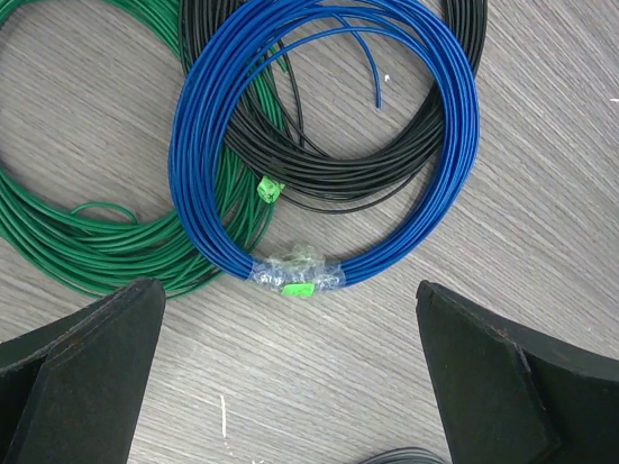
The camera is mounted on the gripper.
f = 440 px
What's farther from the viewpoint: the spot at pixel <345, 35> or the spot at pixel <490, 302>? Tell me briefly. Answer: The spot at pixel <490, 302> is farther.
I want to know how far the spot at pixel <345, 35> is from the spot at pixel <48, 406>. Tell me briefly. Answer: 18.7 cm or so.
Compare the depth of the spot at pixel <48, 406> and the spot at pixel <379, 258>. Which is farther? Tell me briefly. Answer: The spot at pixel <379, 258> is deeper.
